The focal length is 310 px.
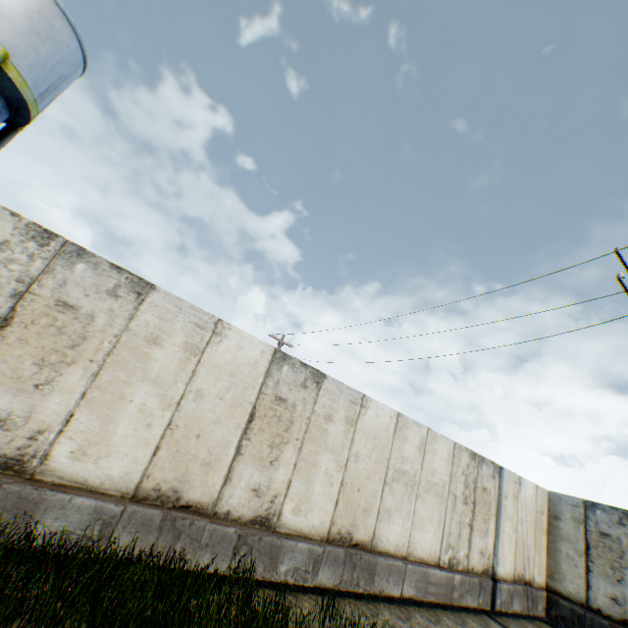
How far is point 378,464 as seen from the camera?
23.2 ft

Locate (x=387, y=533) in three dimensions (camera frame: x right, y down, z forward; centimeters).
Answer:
(161, 483, 691)

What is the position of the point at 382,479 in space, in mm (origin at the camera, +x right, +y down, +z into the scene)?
(1538, 3729, 7082)

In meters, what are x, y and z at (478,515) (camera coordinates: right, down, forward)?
(4.61, 5.66, 8.81)

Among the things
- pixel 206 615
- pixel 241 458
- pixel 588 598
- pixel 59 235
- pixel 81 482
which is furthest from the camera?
pixel 588 598

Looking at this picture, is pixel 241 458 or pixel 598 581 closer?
pixel 241 458

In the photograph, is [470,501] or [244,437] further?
[470,501]

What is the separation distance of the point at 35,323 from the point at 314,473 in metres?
5.16

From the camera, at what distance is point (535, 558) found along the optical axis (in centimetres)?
1010

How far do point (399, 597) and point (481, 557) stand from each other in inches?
113

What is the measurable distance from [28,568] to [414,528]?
721cm

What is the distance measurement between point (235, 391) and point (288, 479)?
1.96 meters

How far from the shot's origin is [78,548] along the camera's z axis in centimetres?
378

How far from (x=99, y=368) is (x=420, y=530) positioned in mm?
7716

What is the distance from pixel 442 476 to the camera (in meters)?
8.23

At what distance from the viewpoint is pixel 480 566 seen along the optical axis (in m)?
8.50

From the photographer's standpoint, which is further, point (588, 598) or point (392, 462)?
point (588, 598)

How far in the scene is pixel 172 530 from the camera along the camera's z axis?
4637 mm

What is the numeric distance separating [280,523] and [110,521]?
2706mm

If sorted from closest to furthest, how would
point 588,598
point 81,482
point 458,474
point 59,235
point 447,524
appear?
point 81,482 < point 59,235 < point 447,524 < point 458,474 < point 588,598

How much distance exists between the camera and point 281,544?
18.1 feet

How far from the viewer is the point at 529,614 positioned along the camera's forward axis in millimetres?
9984

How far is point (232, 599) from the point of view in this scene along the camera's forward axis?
4266mm
